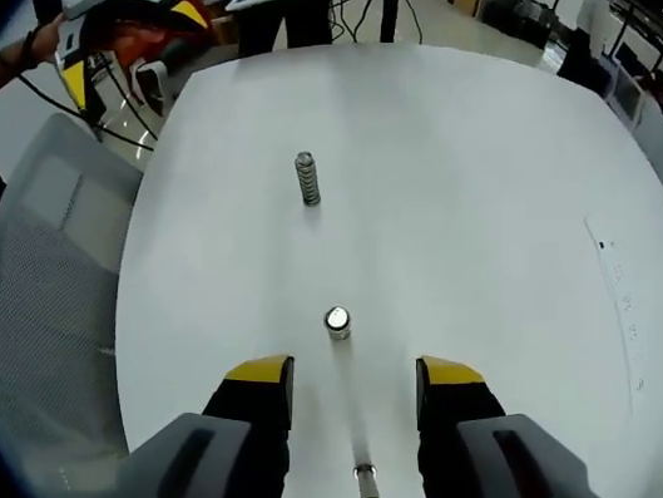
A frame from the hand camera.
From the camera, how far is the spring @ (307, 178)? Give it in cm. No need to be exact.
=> about 21 cm
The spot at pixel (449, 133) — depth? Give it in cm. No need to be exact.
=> about 28 cm
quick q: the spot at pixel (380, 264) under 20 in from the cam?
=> yes
